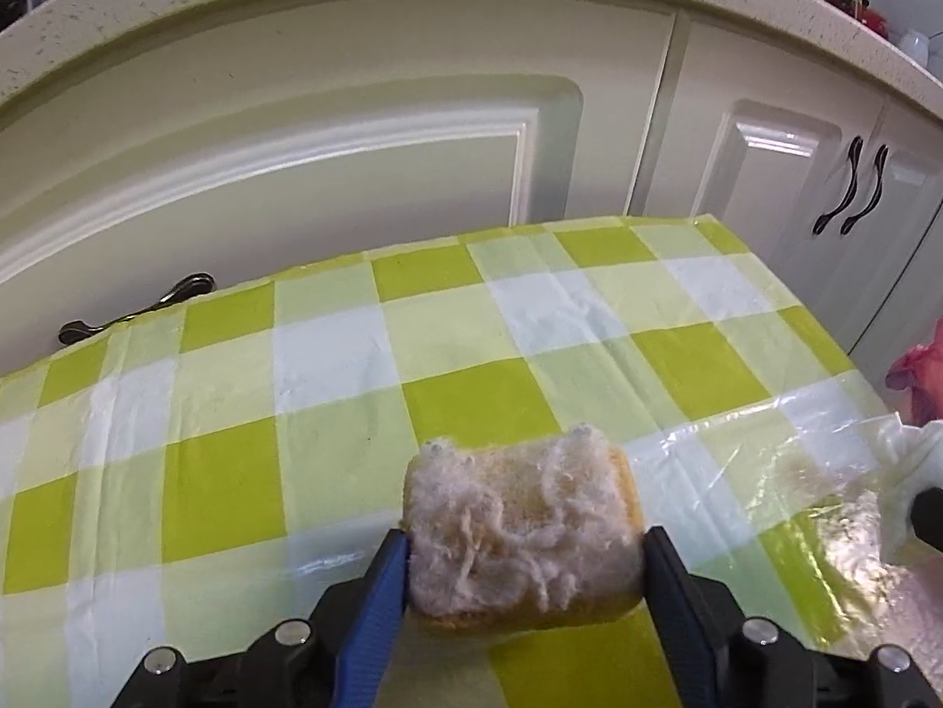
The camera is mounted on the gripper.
The width across the sponge @ 527,535 works out to 6 cm.
Comparing how far the sponge @ 527,535 and the cloth @ 176,479 are from the camera, the nearer is the sponge.
